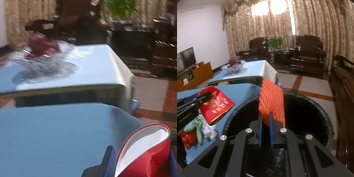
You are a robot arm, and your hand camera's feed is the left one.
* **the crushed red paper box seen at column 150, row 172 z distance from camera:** 0.11 m
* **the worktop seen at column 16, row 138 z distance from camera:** 0.40 m
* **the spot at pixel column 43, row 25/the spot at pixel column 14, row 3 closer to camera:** the spot at pixel column 43, row 25
